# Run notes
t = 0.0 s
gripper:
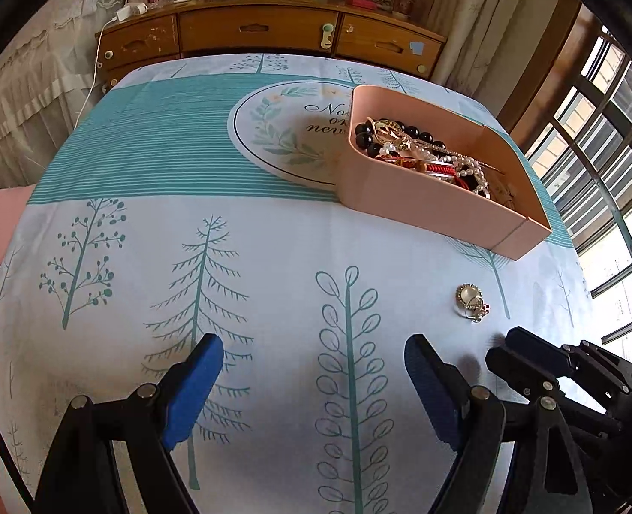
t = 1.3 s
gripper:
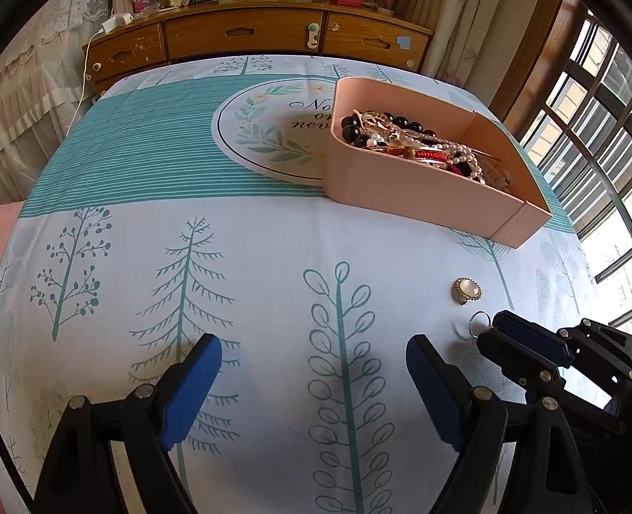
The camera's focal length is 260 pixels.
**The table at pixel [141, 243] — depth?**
~14.1 centimeters.

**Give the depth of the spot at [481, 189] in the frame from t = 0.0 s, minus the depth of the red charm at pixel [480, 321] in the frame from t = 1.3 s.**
4.0 centimeters.

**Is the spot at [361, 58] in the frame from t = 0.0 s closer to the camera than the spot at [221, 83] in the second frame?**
No.

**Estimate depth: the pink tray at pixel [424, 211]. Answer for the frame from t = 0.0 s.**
~16.9 centimeters.

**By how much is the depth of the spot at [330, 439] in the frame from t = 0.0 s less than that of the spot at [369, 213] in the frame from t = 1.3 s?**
6.4 centimeters.

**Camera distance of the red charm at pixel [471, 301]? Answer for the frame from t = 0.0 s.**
~15.5 centimeters.

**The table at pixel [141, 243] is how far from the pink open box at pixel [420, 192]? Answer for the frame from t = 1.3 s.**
~17.9 centimeters.

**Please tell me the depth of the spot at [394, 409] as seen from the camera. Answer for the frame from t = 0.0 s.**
~12.1 centimeters.

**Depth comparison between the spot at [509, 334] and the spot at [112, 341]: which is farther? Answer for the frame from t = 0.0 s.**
The spot at [509, 334].

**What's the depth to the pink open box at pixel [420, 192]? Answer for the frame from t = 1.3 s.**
~15.3 centimeters.

